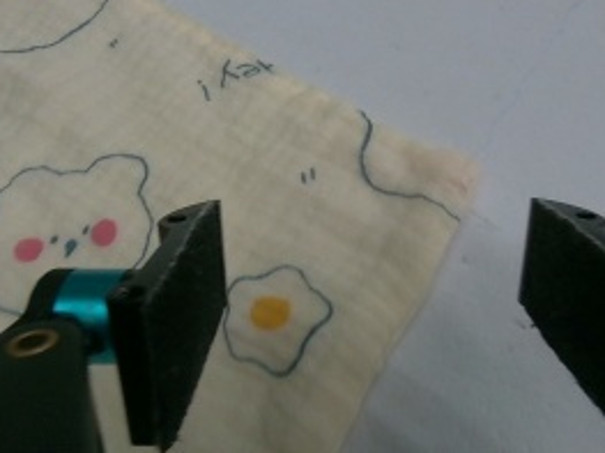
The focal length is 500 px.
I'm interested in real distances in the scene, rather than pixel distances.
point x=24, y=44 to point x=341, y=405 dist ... 17.1 cm
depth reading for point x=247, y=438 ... 11.8 cm
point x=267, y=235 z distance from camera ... 14.3 cm
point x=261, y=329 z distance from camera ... 13.0 cm
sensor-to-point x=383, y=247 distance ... 13.9 cm
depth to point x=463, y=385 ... 12.1 cm
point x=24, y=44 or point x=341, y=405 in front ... point x=341, y=405
